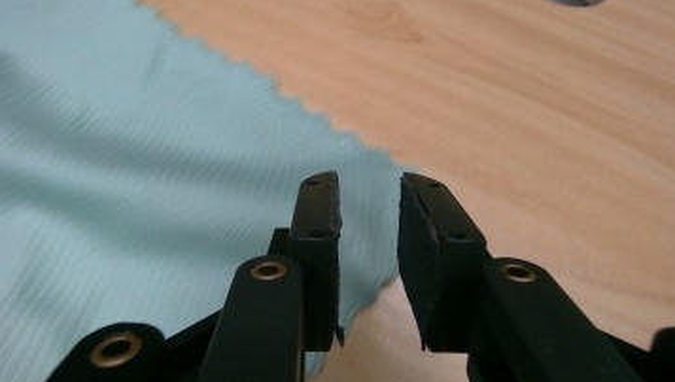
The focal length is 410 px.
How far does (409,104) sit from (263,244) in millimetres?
84

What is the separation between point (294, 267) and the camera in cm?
7.3

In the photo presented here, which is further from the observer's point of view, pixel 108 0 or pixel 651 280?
pixel 108 0

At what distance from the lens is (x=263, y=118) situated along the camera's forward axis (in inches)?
6.47

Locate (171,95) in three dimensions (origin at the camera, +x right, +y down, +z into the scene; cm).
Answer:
(-6.8, -3.9, 16.7)

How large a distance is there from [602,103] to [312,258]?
0.543ft

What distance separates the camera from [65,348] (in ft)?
0.396

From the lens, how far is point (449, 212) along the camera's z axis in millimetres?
82

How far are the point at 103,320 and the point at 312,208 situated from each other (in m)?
0.086

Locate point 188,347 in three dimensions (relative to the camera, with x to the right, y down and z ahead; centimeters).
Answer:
(-2.4, 2.5, 6.6)

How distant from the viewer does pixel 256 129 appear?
0.531 feet

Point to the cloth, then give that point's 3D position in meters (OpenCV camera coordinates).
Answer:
[78, 184], at (-0.093, -0.002, 0.146)

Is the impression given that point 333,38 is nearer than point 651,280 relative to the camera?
No

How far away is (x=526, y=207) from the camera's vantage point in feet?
0.499

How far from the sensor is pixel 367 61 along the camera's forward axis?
0.182m

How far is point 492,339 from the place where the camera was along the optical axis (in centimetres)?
6.8

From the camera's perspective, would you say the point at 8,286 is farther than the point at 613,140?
No

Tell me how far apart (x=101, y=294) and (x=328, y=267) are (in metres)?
0.092
